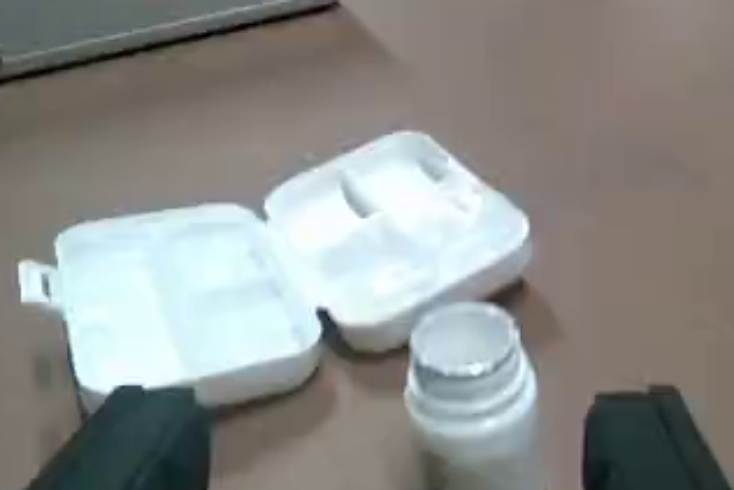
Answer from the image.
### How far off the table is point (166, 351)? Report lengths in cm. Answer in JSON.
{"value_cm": 1.8}

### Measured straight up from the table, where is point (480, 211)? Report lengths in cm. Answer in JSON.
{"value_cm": 2.5}

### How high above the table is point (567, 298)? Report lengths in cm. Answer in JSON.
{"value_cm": 0.0}

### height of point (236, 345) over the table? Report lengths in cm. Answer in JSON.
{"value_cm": 1.6}

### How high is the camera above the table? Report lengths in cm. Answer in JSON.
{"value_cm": 19.7}

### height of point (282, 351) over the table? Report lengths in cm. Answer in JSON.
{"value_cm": 1.6}

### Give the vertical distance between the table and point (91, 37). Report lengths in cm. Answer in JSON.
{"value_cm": 1.8}

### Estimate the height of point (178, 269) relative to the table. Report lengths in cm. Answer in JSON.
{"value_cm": 1.6}

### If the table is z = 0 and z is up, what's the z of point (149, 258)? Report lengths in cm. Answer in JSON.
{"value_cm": 1.8}

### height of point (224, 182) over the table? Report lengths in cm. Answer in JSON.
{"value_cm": 0.0}

